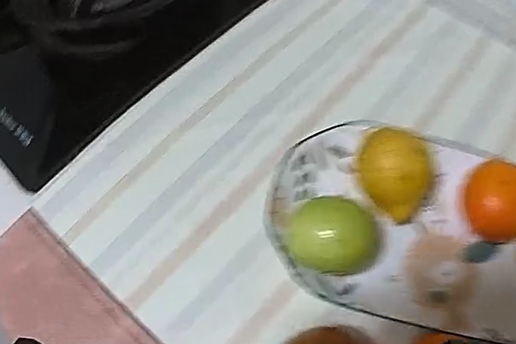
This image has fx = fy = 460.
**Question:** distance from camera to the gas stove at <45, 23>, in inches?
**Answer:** Roughly 17.3 inches from the viewpoint.

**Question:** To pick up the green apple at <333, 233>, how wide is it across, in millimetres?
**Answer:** About 63 millimetres across.

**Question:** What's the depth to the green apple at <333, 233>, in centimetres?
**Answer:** Approximately 29.4 centimetres.

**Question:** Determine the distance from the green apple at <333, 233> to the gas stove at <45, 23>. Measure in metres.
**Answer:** It's about 0.376 metres.

